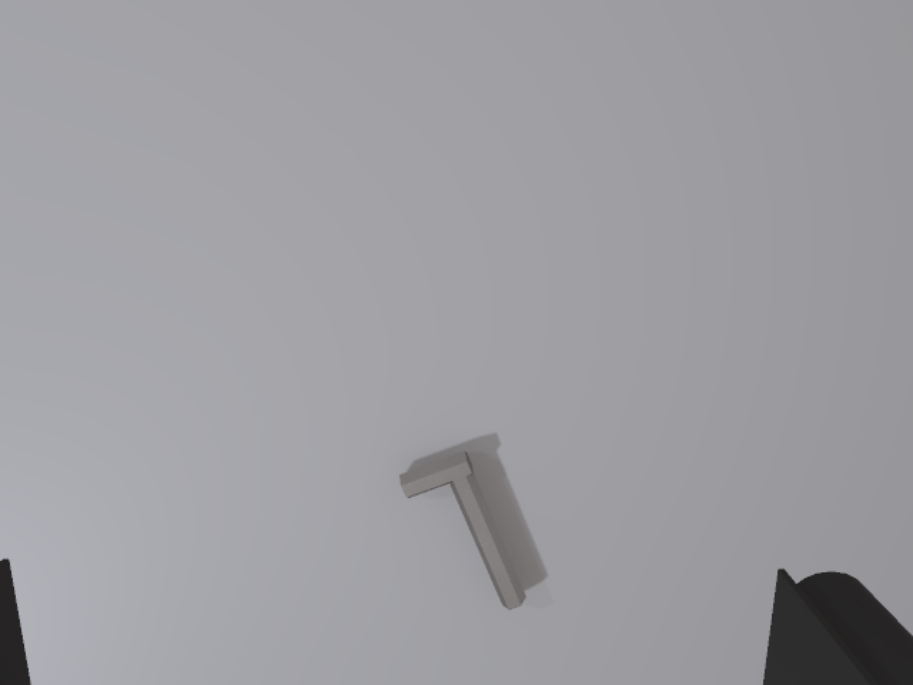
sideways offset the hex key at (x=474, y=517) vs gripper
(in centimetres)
right by 1.3 cm
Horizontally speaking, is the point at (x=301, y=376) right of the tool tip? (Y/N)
N
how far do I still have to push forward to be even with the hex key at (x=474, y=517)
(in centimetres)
around 14.4 cm
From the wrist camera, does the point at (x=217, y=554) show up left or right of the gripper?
left
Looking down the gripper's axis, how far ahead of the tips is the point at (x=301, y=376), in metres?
around 0.154 m
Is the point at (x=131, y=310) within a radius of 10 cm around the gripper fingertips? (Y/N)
N
